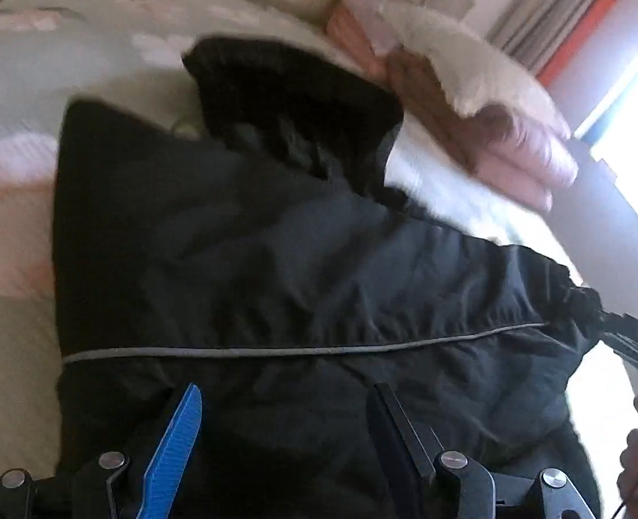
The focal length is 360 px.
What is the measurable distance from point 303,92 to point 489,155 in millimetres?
632

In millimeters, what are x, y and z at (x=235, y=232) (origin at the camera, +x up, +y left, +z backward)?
(15, 44, -186)

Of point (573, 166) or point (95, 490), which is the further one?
point (573, 166)

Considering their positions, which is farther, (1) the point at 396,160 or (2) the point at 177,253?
(1) the point at 396,160

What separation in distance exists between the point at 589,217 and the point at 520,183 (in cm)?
97.6

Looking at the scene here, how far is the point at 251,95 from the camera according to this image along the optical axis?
37.7 cm

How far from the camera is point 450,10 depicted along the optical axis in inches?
60.14

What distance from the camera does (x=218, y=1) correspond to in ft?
3.12

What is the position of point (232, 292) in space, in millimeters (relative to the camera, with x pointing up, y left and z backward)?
(-15, 41, -166)

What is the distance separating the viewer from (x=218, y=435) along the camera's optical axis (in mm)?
128

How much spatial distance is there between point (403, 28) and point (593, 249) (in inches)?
55.09

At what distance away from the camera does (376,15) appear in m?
1.13

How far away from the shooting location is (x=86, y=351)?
11.7cm

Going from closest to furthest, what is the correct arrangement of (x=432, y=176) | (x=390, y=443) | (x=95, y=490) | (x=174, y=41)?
(x=95, y=490) < (x=390, y=443) < (x=174, y=41) < (x=432, y=176)

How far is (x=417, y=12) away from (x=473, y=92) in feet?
1.79

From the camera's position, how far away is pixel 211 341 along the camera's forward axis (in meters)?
0.15

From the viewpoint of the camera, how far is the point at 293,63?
1.313 ft

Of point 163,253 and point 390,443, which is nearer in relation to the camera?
point 390,443

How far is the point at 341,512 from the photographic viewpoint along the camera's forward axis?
129mm

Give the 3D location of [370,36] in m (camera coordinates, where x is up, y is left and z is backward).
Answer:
(0.811, -0.202, -1.110)

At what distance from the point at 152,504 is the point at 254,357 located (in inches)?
3.92

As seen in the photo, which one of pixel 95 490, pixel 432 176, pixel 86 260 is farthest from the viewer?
pixel 432 176

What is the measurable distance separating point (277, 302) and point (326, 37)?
146.2 cm
